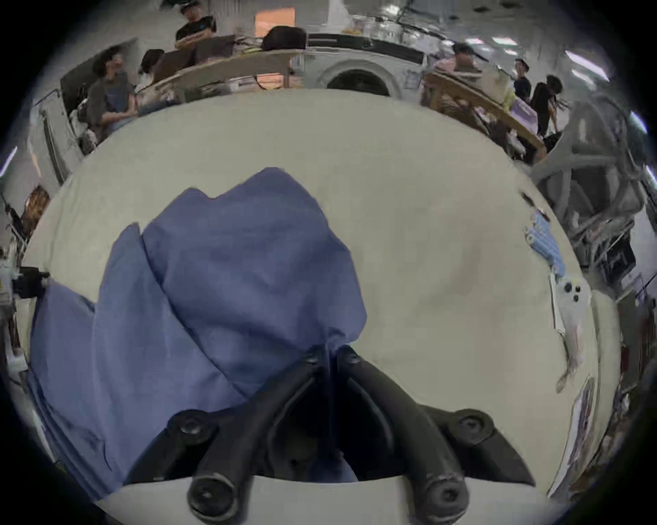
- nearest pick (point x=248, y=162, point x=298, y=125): point x=248, y=162
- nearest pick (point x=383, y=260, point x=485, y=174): point x=383, y=260
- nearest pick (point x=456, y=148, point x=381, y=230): point x=381, y=230
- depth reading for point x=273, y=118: 29.1 centimeters
